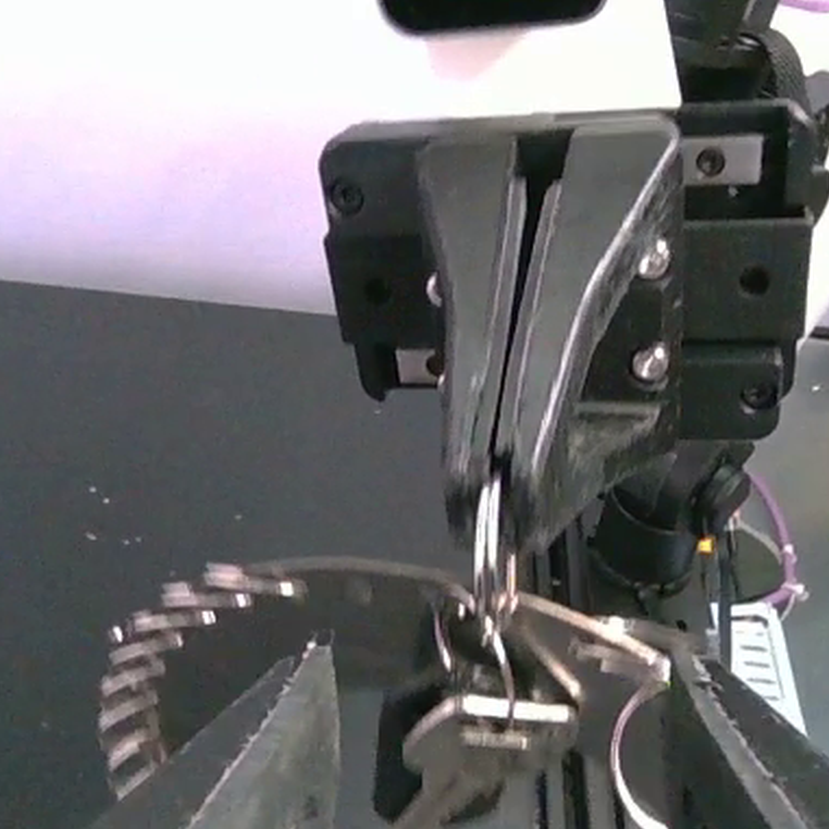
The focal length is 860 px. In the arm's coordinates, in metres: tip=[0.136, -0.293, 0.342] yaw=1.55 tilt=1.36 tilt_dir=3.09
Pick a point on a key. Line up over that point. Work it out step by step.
Key: at (460, 736)
Spot straight below the gripper: (483, 792)
Gap right in the picture ≈ -0.003 m
Gap up in the picture ≈ 0.005 m
Picture right, in the arm's axes = (cos(yaw), sin(yaw)) = (cos(1.55), sin(1.55)) = (0.021, 1.000)
Picture up, in the arm's axes = (-sin(yaw), cos(yaw)) = (-1.000, 0.021)
Move = gap right × picture right + gap up × picture up = -0.003 × (0.021, 1.000) + 0.005 × (-1.000, 0.021) = (-0.005, -0.003) m
Goal = tip + move = (0.136, -0.293) + (-0.005, -0.003) = (0.131, -0.296) m
Length of the move = √((-0.005)² + (-0.003)²) = 0.006 m
Lined up already (within 0.02 m)? 0.006 < 0.02, so yes
